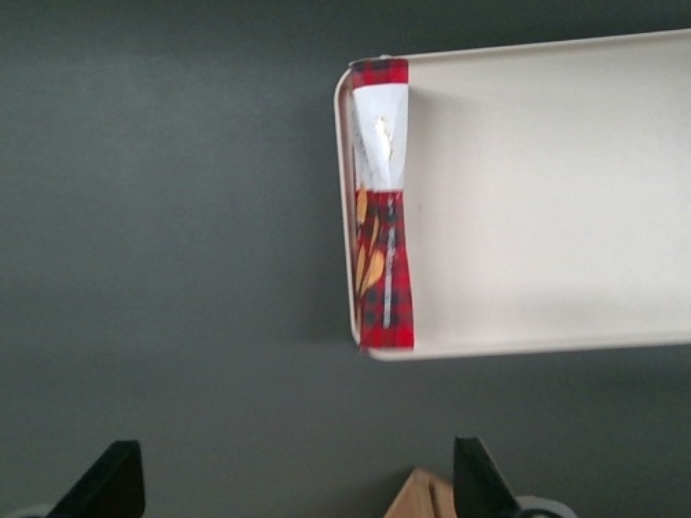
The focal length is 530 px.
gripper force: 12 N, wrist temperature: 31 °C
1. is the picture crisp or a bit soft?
a bit soft and grainy
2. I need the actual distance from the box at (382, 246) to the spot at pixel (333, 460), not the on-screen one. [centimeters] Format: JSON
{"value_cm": 24.8}
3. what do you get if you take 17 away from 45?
45 minus 17 is 28.
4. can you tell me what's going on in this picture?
a robot gripper is over a dark grey surface with a white tray on it, which has a red plaid packet along its left end, and a bit of something wooden-looking shows at the bottom edge.
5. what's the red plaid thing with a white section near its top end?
a snack packet, by the look of it
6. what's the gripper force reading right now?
12 N
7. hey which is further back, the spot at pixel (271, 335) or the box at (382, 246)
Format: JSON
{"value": "spot at pixel (271, 335)"}
